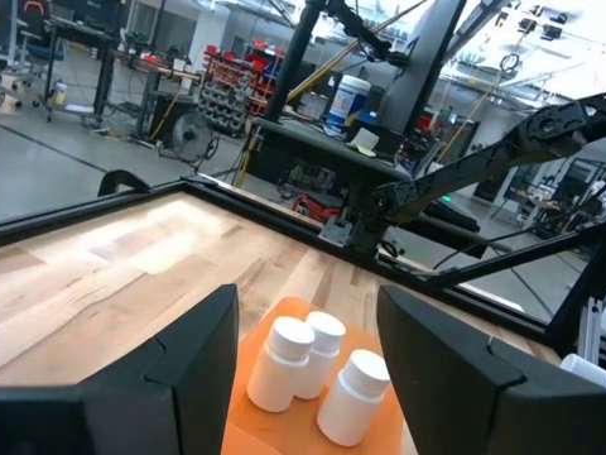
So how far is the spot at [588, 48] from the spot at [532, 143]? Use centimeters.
roughly 486.0 centimeters

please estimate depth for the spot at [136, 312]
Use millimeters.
roughly 395 millimeters

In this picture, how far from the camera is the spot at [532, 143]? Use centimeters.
roughly 56.3 centimeters

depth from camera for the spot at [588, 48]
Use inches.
roughly 170.4 inches

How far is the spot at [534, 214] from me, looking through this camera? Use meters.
roughly 4.233 meters

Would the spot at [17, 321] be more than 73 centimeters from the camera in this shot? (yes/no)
no

